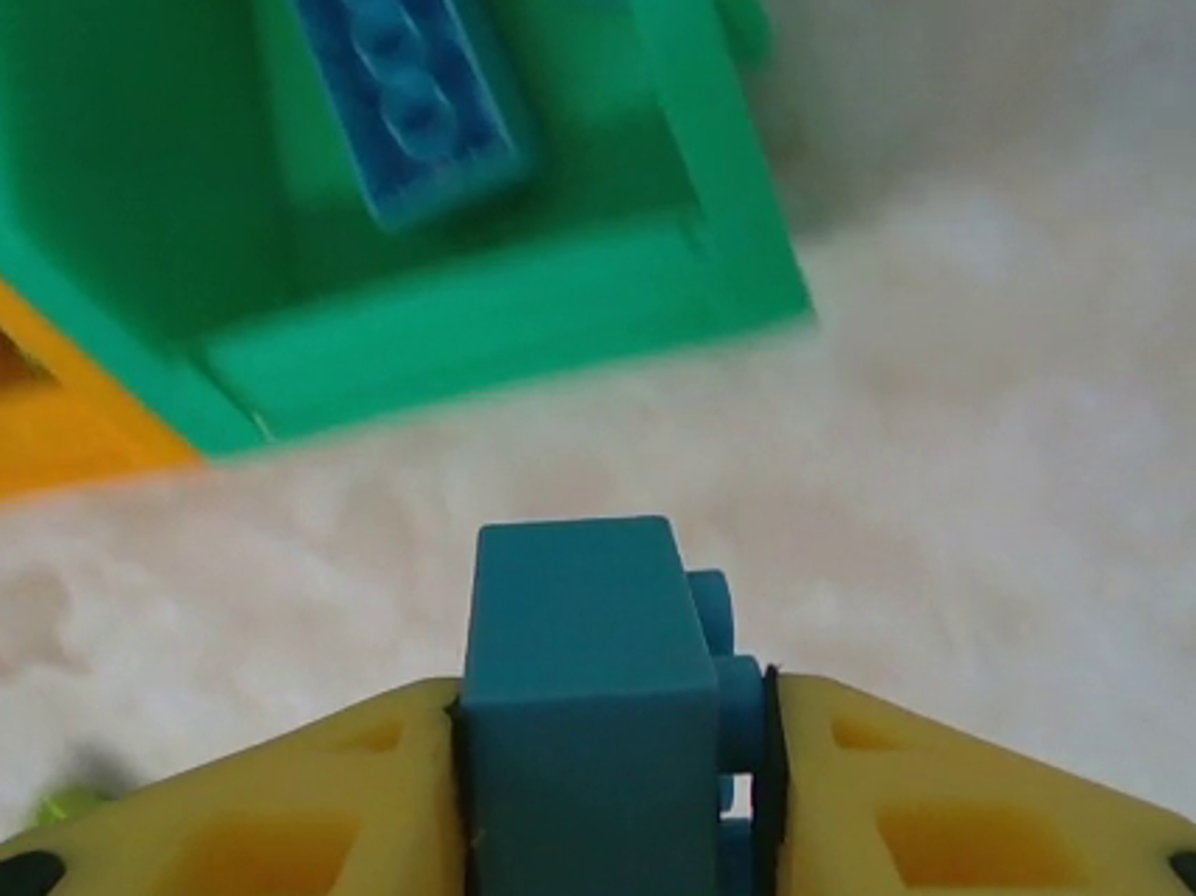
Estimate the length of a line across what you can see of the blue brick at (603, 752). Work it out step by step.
True size ≈ 1.9 cm
Edges: (469, 764), (720, 742)
Size in the image = sqrt((720 - 469)^2 + (764 - 742)^2) = 252 px
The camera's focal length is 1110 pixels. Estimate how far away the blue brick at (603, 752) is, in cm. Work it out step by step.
Depth = focal length * true size / size in the image = 1110 * 1.9 / 252 = 8.4 cm
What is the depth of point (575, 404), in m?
0.225
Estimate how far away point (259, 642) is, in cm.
25.0
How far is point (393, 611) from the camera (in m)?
0.239
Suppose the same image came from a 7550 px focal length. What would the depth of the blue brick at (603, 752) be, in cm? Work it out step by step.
Depth = focal length * true size / size in the image = 7550 * 1.9 / 252 = 56.9 cm
